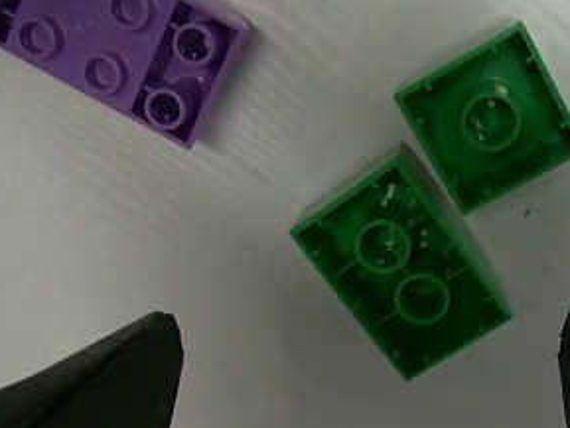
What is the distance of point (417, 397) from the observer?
8.42 inches

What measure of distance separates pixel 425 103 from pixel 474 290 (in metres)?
0.047

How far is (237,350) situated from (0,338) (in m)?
0.070

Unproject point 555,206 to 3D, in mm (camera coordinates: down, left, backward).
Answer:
(-2, -69, -189)

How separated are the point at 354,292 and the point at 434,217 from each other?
0.093 ft

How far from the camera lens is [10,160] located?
0.711 feet

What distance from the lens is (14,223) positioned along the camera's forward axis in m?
0.222

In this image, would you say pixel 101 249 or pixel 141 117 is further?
pixel 101 249

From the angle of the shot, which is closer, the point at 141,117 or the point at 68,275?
the point at 141,117

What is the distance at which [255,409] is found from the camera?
22.5 cm

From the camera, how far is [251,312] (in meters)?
0.216

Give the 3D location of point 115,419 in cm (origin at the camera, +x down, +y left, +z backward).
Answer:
(3.1, 2.5, -11.8)

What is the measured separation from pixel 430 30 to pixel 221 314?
0.095 m

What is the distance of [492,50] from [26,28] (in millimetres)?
103

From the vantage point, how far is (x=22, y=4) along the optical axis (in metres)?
0.183

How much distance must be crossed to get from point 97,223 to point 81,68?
0.051m

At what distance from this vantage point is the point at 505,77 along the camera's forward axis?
6.50 inches

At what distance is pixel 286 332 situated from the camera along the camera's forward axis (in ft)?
0.707

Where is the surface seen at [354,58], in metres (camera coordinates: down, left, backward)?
(-0.038, -0.017, -0.189)

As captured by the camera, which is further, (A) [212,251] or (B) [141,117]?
(A) [212,251]

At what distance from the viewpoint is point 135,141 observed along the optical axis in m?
0.208
